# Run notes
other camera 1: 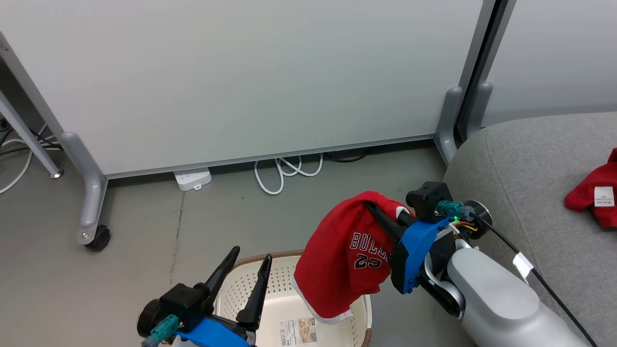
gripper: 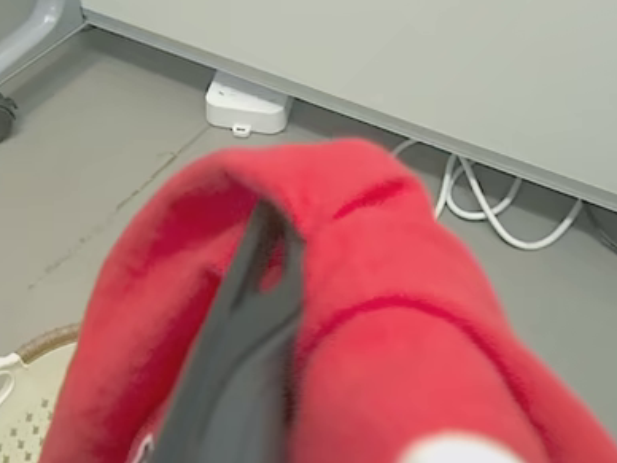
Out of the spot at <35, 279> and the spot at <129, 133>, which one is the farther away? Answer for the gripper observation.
spot at <129, 133>
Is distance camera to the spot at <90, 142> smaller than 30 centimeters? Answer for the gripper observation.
No.
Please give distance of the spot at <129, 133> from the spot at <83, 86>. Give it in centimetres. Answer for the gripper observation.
10.7
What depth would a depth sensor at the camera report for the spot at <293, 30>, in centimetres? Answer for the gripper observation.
75.1
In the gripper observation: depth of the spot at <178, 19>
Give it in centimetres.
82.1
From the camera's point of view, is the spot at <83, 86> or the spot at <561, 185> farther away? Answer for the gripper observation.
spot at <83, 86>
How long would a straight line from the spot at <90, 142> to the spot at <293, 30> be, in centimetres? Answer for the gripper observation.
26.7
